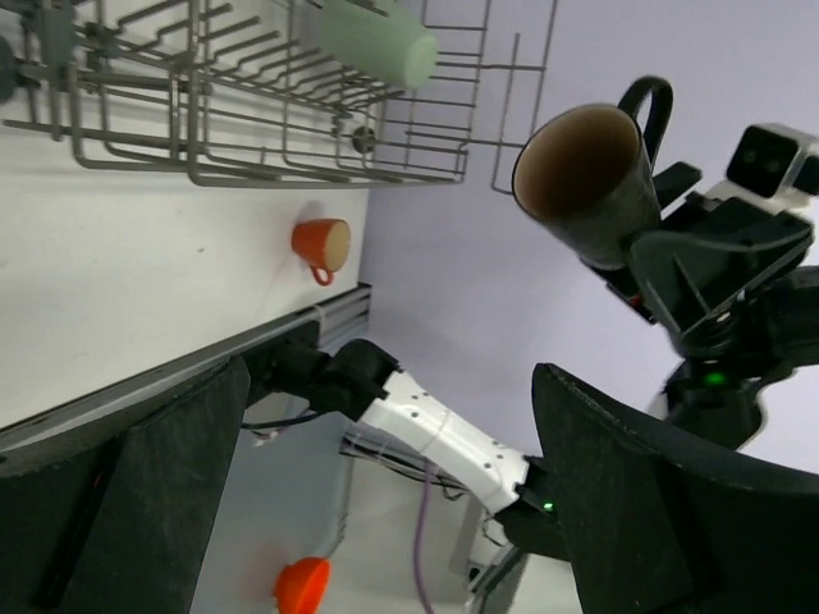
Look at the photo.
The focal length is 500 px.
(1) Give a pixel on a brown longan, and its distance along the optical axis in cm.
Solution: no brown longan in view
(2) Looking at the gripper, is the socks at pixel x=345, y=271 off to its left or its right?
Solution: not found
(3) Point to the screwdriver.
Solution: screwdriver not visible
